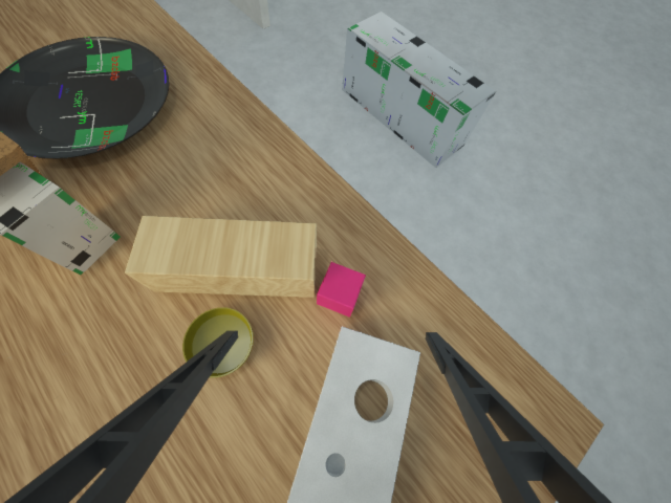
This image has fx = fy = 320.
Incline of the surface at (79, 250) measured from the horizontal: 90°
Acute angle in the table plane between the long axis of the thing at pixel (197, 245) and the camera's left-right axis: 1°
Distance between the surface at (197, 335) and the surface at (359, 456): 16.2 centimetres
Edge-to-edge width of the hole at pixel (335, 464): 1.5 centimetres
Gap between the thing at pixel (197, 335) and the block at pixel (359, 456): 6.6 centimetres
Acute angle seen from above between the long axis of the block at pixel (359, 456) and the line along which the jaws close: 73°
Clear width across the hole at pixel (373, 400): 3.1 centimetres
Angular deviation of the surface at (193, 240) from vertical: 90°
